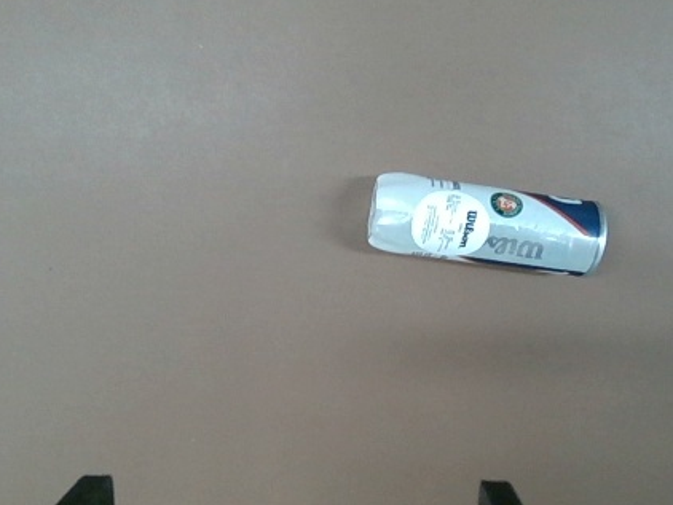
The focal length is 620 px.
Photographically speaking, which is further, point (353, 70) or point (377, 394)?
point (377, 394)

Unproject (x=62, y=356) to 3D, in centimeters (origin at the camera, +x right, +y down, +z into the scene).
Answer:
(-29.1, 11.0, 64.9)

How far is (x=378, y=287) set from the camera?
0.640 meters

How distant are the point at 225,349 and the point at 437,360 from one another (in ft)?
0.737

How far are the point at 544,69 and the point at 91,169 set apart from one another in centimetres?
45.9

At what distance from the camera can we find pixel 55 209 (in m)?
0.628

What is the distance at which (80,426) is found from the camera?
66.0 cm

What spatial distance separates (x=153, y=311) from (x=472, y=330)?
33.4 centimetres

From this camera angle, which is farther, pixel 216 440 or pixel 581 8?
pixel 216 440

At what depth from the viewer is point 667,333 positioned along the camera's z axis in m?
0.648

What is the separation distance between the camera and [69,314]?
64.3cm

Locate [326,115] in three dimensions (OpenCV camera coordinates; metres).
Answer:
(-0.010, -0.134, 0.616)

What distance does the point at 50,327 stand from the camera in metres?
0.645

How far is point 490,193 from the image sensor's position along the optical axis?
1.872ft

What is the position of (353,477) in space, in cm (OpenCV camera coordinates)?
(1.8, 24.8, 66.9)

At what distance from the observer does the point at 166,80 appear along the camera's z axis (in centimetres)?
61.2

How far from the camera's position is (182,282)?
639mm

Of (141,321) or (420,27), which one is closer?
(420,27)

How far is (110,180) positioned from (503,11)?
1.376 feet

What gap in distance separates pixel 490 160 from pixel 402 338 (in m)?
0.203

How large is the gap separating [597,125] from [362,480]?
0.445m
